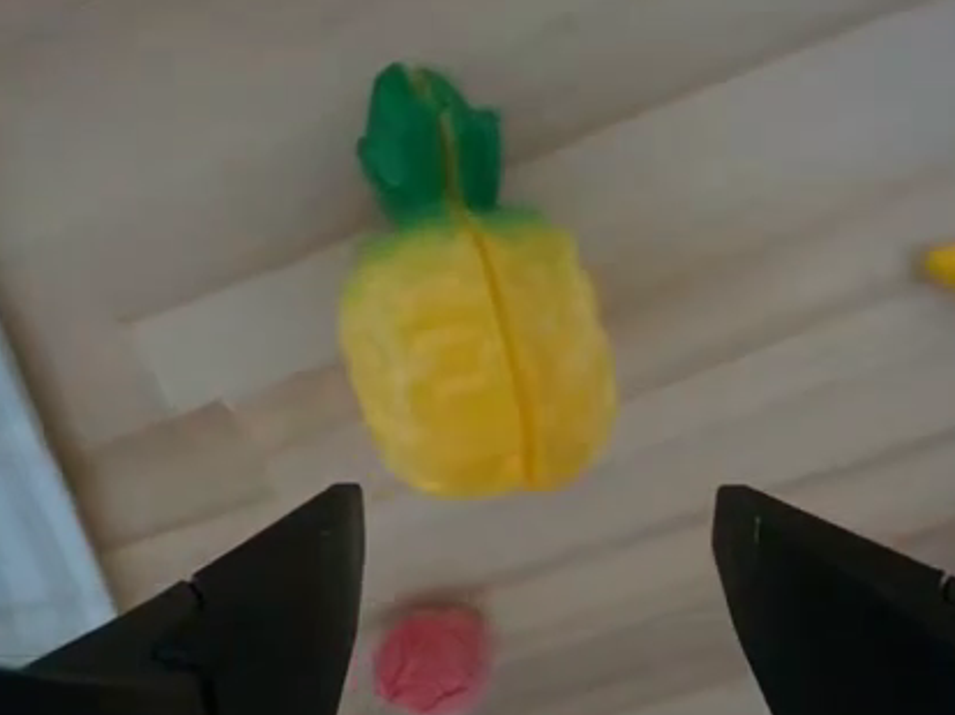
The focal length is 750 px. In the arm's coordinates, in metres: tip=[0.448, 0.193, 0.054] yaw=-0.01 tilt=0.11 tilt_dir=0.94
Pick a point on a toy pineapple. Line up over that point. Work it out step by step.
Toy pineapple: pixel (471, 330)
Where the gripper would land: (524, 473)
Gap right in the image ≈ -0.009 m
Gap up in the image ≈ 0.025 m
Image right, in the arm's axes = (cos(yaw), sin(yaw)) = (cos(-0.01), sin(-0.01)) = (1.000, -0.010)
Image up, in the arm's axes = (-sin(yaw), cos(yaw)) = (0.010, 1.000)
Move = gap right × image right + gap up × image up = -0.009 × (1.000, -0.010) + 0.025 × (0.010, 1.000) = (-0.009, 0.025) m
Goal = tip + move = (0.448, 0.193) + (-0.009, 0.025) = (0.439, 0.218) m
Distance to move = √((-0.009)² + 0.025²) = 0.027 m
Lined up already (within 0.02 m)? 0.027 ≥ 0.02, so no
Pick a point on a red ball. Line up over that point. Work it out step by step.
Red ball: pixel (434, 644)
Where the gripper would land: (524, 473)
Gap right in the image ≈ -0.016 m
Gap up in the image ≈ -0.057 m
Image right, in the arm's axes = (cos(yaw), sin(yaw)) = (cos(-0.01), sin(-0.01)) = (1.000, -0.010)
Image up, in the arm's axes = (-sin(yaw), cos(yaw)) = (0.010, 1.000)
Move = gap right × image right + gap up × image up = -0.016 × (1.000, -0.010) + (-0.057) × (0.010, 1.000) = (-0.017, -0.057) m
Goal = tip + move = (0.448, 0.193) + (-0.017, -0.057) = (0.431, 0.136) m
Distance to move = √((-0.017)² + (-0.057)²) = 0.059 m
Lined up already (within 0.02 m)? 0.059 ≥ 0.02, so no
